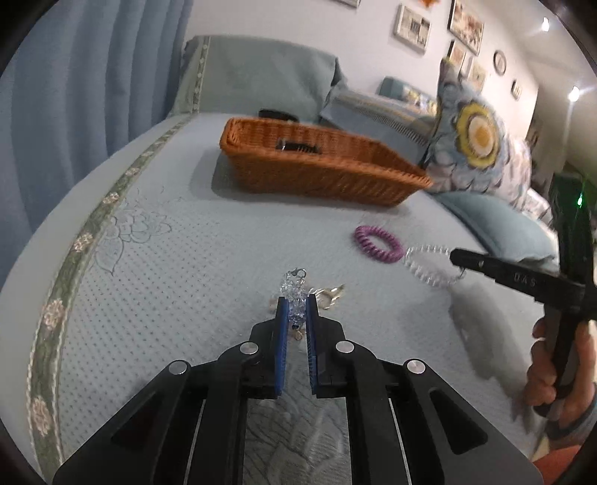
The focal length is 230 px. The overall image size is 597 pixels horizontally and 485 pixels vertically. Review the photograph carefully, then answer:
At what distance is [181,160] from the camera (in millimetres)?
320

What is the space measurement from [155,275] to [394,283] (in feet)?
0.663

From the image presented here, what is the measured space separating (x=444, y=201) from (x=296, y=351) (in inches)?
21.09

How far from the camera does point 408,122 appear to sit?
573 millimetres

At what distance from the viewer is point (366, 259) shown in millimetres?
213

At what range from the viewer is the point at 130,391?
8.3 cm

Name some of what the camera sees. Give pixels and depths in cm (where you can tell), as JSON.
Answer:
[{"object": "pale-blue quilted bed", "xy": [179, 261], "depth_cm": 16.5}, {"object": "crystal charm bracelet", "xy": [295, 289]}]

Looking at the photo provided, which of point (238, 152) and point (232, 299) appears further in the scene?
point (238, 152)

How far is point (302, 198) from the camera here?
28.1 centimetres

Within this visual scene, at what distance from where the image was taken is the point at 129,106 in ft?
1.587

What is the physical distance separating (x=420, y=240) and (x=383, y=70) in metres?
1.484

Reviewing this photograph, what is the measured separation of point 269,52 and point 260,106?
1.036 feet

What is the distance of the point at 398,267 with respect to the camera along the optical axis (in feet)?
0.702

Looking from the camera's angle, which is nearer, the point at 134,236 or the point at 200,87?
the point at 134,236

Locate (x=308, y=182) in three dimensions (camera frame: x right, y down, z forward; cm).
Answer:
(1.2, -7.5, 26.3)

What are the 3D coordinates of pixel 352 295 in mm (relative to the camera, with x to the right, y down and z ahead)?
(43, 38, 175)

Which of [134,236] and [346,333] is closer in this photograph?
[346,333]

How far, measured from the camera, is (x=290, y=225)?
0.232m
